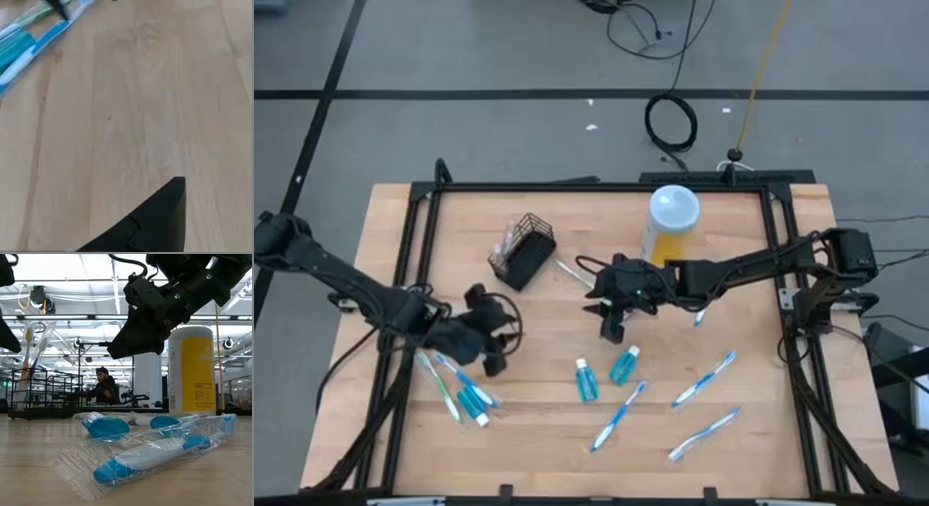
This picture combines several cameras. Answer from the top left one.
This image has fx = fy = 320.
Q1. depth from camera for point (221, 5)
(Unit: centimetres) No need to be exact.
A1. 34

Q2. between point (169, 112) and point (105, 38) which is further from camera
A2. point (105, 38)

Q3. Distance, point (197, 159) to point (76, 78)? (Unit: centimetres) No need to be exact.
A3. 16

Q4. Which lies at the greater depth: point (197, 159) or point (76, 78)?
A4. point (76, 78)

